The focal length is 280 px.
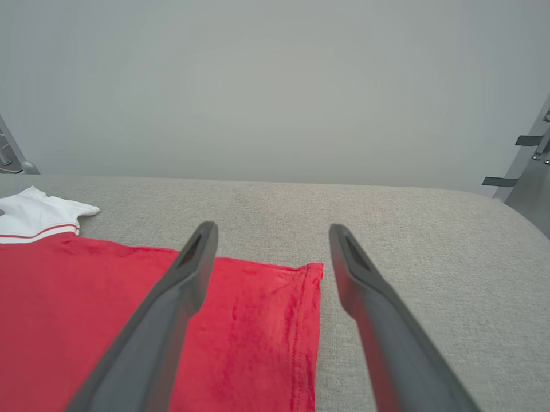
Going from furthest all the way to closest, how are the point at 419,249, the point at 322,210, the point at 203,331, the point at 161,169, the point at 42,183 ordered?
the point at 161,169
the point at 42,183
the point at 322,210
the point at 419,249
the point at 203,331

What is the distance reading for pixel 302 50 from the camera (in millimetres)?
449

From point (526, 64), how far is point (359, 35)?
0.829 ft

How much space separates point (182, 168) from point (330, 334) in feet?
1.67

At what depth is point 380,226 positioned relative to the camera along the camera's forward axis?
1.080ft

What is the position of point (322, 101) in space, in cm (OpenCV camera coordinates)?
(8.2, -18.2, 49.2)

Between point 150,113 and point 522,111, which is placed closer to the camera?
point 522,111

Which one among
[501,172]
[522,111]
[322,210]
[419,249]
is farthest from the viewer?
[501,172]

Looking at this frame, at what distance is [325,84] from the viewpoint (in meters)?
0.48

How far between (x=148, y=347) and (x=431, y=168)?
0.59 meters

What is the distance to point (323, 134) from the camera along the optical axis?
0.53m

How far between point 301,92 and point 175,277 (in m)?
0.47

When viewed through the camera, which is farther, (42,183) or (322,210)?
(42,183)

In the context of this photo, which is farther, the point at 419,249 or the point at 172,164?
the point at 172,164

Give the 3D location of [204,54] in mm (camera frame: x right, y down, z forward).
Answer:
(-120, -259, 471)

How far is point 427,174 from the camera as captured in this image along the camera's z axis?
55.2 cm

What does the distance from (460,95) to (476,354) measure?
40.7cm

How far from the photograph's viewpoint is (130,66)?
0.50 m

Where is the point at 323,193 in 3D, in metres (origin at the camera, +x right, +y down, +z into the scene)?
(0.065, -0.017, 0.385)

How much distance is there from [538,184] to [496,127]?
0.93 m

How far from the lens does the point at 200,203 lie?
1.158 ft

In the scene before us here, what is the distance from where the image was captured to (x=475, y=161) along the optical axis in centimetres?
52.5

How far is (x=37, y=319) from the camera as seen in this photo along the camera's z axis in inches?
8.49
